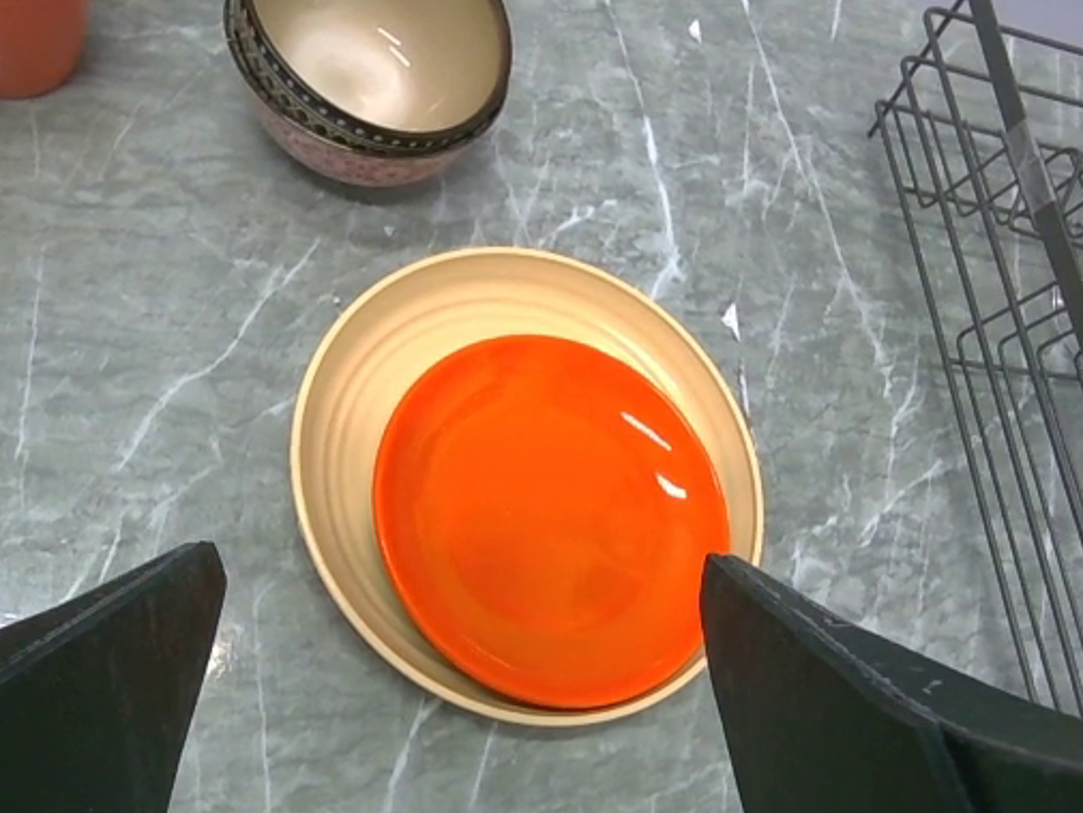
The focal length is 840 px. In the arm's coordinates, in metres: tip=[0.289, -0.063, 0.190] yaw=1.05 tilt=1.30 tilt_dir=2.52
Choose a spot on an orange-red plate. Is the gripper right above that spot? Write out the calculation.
Orange-red plate: pixel (550, 500)
Spot straight below the gripper: (316, 696)
Gap right in the picture ≈ 0.084 m
Gap up in the picture ≈ 0.079 m
Picture right, in the arm's axes = (cos(yaw), sin(yaw)) = (cos(1.05), sin(1.05)) = (0.498, 0.867)
Picture up, in the arm's axes = (-sin(yaw), cos(yaw)) = (-0.867, 0.498)
Move = gap right × picture right + gap up × picture up = 0.084 × (0.498, 0.867) + 0.079 × (-0.867, 0.498) = (-0.027, 0.112) m
Goal = tip + move = (0.289, -0.063) + (-0.027, 0.112) = (0.262, 0.049) m
Distance to move = √((-0.027)² + 0.112²) = 0.115 m
Lined up (within 0.02 m)? 0.115 ≥ 0.02, so no
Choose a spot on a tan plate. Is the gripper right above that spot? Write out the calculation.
Tan plate: pixel (455, 301)
Spot straight below the gripper: (316, 696)
Gap right in the picture ≈ 0.041 m
Gap up in the picture ≈ 0.165 m
Picture right, in the arm's axes = (cos(yaw), sin(yaw)) = (cos(1.05), sin(1.05)) = (0.498, 0.867)
Picture up, in the arm's axes = (-sin(yaw), cos(yaw)) = (-0.867, 0.498)
Move = gap right × picture right + gap up × picture up = 0.041 × (0.498, 0.867) + 0.165 × (-0.867, 0.498) = (-0.123, 0.118) m
Goal = tip + move = (0.289, -0.063) + (-0.123, 0.118) = (0.166, 0.055) m
Distance to move = √((-0.123)² + 0.118²) = 0.170 m
Lined up (within 0.02 m)? 0.170 ≥ 0.02, so no
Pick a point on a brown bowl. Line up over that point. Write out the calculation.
Brown bowl: pixel (389, 43)
Spot straight below the gripper: (316, 696)
Gap right in the picture ≈ -0.001 m
Gap up in the picture ≈ 0.276 m
Picture right, in the arm's axes = (cos(yaw), sin(yaw)) = (cos(1.05), sin(1.05)) = (0.498, 0.867)
Picture up, in the arm's axes = (-sin(yaw), cos(yaw)) = (-0.867, 0.498)
Move = gap right × picture right + gap up × picture up = -0.001 × (0.498, 0.867) + 0.276 × (-0.867, 0.498) = (-0.240, 0.137) m
Goal = tip + move = (0.289, -0.063) + (-0.240, 0.137) = (0.049, 0.074) m
Distance to move = √((-0.240)² + 0.137²) = 0.276 m
Lined up before the move (within 0.02 m)? 0.276 ≥ 0.02, so no
